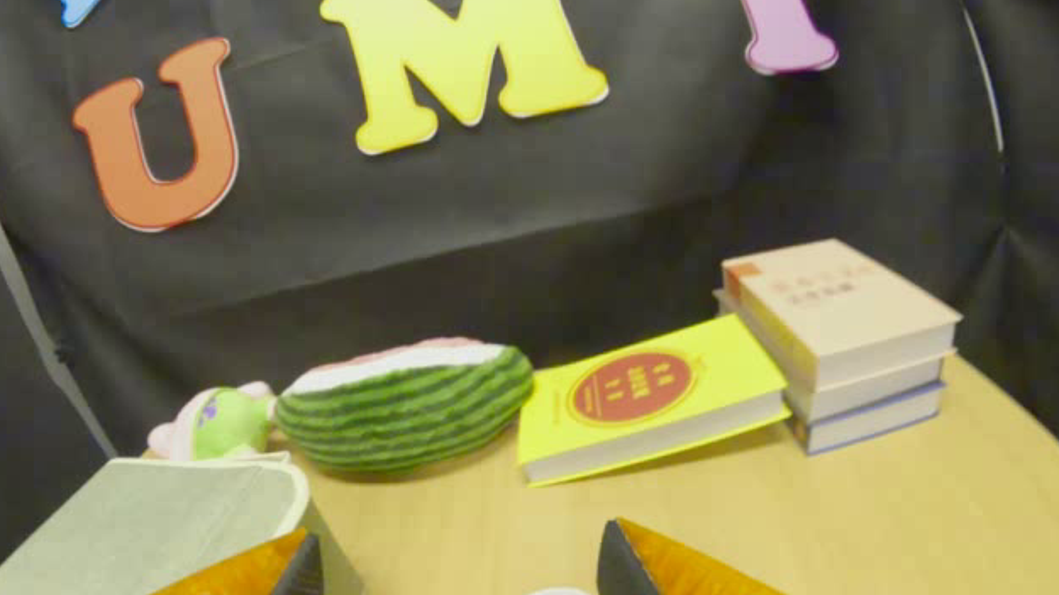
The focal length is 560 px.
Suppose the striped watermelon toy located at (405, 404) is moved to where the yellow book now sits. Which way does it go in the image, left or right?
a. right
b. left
a. right

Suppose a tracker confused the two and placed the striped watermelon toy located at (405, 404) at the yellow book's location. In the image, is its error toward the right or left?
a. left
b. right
b. right

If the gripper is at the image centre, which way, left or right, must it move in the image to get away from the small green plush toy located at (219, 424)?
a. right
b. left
a. right

